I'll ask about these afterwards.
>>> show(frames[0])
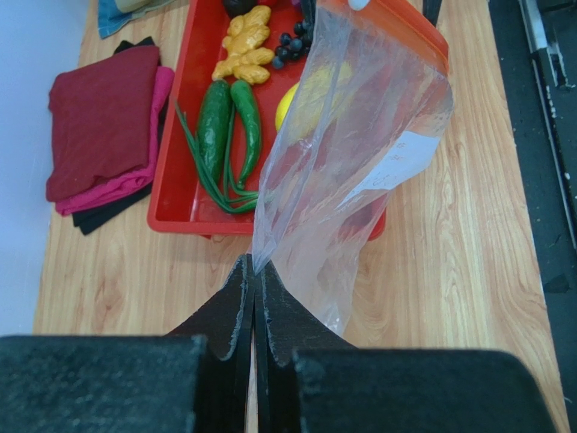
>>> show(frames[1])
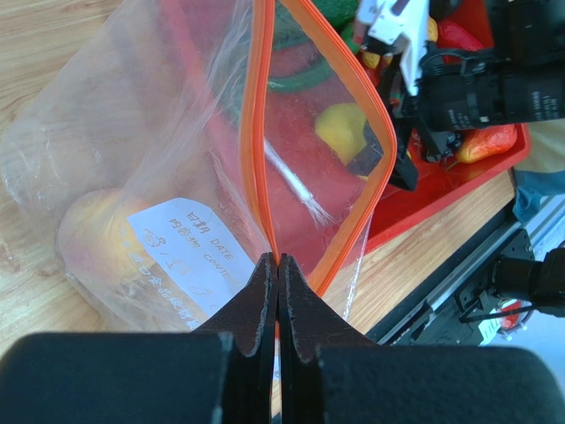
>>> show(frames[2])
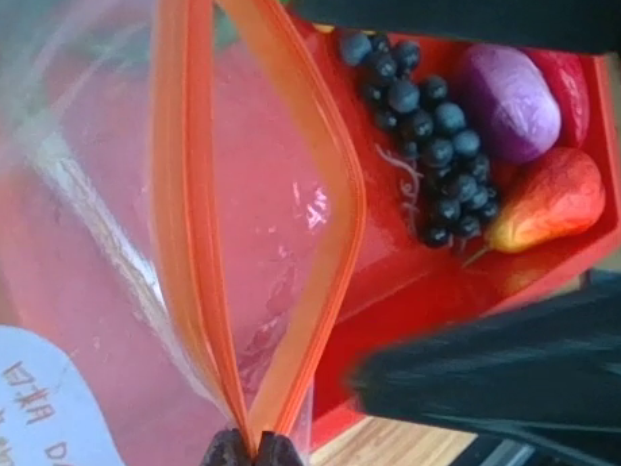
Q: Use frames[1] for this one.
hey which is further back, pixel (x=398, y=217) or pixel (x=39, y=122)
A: pixel (x=398, y=217)
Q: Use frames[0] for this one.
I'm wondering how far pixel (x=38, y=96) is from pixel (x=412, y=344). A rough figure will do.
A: 701 mm
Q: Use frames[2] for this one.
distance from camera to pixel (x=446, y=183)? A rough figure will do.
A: 528 mm
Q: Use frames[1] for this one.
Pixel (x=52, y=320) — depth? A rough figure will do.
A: 314 mm
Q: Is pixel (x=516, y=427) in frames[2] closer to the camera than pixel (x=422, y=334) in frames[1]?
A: yes
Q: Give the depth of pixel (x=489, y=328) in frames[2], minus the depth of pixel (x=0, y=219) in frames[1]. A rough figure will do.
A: -169 mm
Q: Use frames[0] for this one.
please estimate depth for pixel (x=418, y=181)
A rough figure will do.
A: 477 mm
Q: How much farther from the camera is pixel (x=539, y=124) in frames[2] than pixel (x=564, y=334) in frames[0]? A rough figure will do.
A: 141 mm
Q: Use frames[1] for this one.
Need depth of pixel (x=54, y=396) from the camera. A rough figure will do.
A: 29 mm
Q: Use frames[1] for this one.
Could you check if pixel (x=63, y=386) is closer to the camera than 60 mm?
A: yes
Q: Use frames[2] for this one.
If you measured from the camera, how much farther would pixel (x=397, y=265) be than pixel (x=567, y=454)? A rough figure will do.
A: 401 mm
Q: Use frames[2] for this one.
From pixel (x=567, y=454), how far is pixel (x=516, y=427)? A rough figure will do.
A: 12 mm
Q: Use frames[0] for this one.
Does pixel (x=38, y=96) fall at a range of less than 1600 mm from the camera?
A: yes
